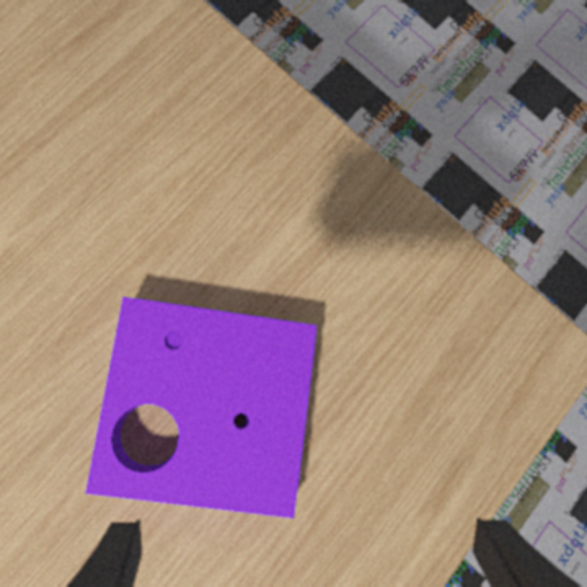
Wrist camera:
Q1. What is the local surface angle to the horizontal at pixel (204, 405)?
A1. roughly 0 degrees

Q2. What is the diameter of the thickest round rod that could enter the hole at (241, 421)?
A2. roughly 0.008 m

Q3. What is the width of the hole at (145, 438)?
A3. roughly 0.032 m

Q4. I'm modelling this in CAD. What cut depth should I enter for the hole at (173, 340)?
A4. roughly 0.003 m

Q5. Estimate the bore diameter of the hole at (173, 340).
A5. roughly 0.009 m

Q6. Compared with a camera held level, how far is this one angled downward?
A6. roughly 76 degrees

